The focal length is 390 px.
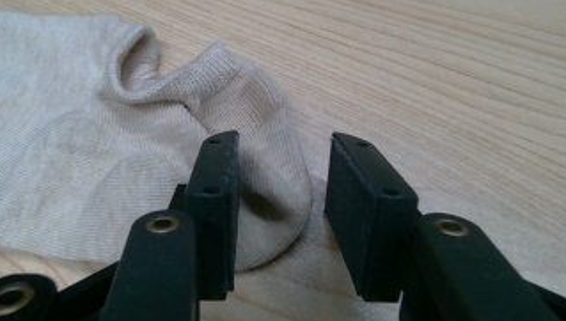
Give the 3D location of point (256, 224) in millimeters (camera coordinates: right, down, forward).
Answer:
(-7, 15, 93)

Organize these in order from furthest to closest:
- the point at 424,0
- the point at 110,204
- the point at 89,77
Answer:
the point at 424,0 > the point at 89,77 > the point at 110,204

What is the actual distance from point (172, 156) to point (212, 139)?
0.017m

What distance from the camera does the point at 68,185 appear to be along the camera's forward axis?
0.096 metres

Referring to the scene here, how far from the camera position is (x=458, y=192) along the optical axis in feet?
0.378

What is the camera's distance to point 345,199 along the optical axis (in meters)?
0.085

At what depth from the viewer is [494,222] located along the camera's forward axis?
11.1 cm

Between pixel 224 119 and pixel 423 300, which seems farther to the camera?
pixel 224 119

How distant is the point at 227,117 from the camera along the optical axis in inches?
4.44

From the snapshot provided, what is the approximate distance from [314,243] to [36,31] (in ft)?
0.391

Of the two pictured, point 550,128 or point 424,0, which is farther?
point 424,0

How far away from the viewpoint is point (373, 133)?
0.124m

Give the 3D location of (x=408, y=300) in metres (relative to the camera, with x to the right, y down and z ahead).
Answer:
(0.022, 0.025, 0.072)

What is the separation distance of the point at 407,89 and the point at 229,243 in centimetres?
8.7

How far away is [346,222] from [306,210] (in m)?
0.013

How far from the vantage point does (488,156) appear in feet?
0.396

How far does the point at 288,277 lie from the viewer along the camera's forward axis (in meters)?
0.103

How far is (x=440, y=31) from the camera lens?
0.144m

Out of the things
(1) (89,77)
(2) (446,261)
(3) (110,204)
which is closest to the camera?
(2) (446,261)

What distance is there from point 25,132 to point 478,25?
156 mm

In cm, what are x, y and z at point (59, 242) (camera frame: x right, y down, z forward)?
(-5.4, 2.0, 9.0)

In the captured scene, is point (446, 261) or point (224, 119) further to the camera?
point (224, 119)

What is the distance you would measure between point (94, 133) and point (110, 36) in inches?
1.81
